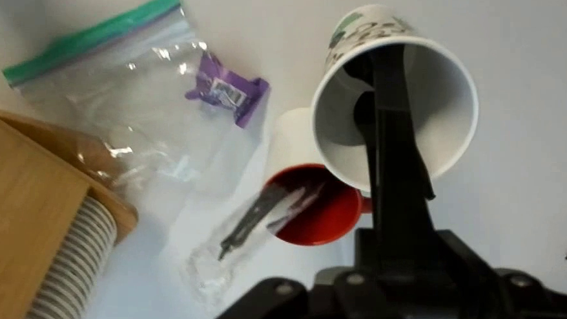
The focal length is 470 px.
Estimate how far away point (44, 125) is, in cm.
44.6
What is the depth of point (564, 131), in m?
0.490
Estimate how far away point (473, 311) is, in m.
0.139
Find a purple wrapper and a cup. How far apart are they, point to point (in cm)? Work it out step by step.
Purple wrapper: pixel (226, 90), depth ~ 42.2 cm
Cup: pixel (441, 77), depth ~ 26.1 cm
Offset across the image ~ 15.3 cm
Depth offset = 42.2 - 26.1 = 16.1 cm
Straight-line distance = sqrt(offset across the image**2 + depth offset**2) = sqrt(15.3**2 + 16.1**2) = 22.2 cm
